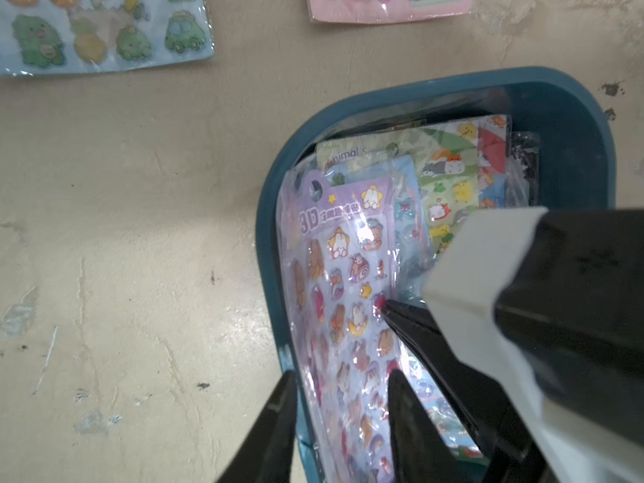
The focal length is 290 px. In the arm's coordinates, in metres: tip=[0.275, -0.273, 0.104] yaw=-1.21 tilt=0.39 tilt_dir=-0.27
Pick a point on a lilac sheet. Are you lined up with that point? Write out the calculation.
Lilac sheet: pixel (348, 281)
Where the gripper would land: (322, 311)
Offset right in the image ~ 0.016 m
Offset up in the image ~ 0.009 m
Image right, in the arm's axes = (cos(yaw), sin(yaw)) = (cos(-1.21), sin(-1.21)) = (0.353, -0.936)
Image up, in the arm's axes = (-sin(yaw), cos(yaw)) = (0.936, 0.353)
Move = offset right * image right + offset up * image up = 0.016 * (0.353, -0.936) + 0.009 * (0.936, 0.353) = (0.014, -0.012) m
Goal = tip + move = (0.275, -0.273) + (0.014, -0.012) = (0.289, -0.285) m
Length of the move = sqrt(0.014**2 + (-0.012)**2) = 0.018 m
Lined up (within 0.02 m)? 0.018 < 0.02, so yes
